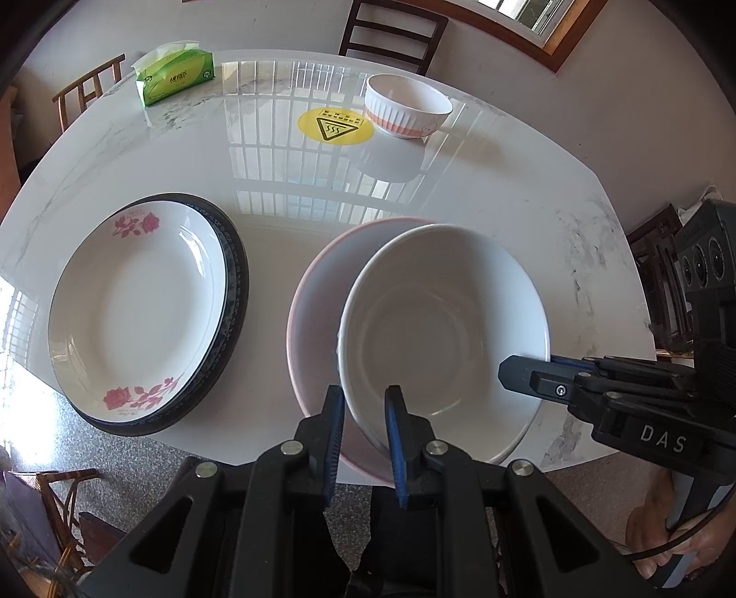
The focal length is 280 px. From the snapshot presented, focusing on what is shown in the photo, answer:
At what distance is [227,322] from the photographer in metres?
0.158

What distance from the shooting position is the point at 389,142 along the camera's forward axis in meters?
0.304

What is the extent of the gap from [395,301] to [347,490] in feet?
2.674

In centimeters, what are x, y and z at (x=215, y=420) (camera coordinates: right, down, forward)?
(-10.4, 7.1, 17.0)

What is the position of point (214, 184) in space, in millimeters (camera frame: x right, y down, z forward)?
(-148, -133, 230)

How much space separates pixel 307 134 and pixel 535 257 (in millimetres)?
314

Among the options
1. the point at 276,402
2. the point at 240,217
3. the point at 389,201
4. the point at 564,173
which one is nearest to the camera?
the point at 276,402

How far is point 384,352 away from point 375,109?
0.940 feet

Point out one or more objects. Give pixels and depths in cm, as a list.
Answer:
- pink plate (318,295): 13.2 cm
- table (506,184): 33.6 cm
- large white bowl (442,322): 16.5 cm

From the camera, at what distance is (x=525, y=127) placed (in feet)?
1.521

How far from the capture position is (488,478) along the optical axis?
0.066 metres

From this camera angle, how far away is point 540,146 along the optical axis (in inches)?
17.46

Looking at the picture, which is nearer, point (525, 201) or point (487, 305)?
point (487, 305)

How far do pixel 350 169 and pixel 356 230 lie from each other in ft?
0.564

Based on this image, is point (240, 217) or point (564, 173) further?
point (564, 173)

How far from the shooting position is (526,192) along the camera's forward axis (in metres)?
0.344

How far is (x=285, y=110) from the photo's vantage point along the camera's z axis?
0.291m

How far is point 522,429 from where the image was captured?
11.7cm
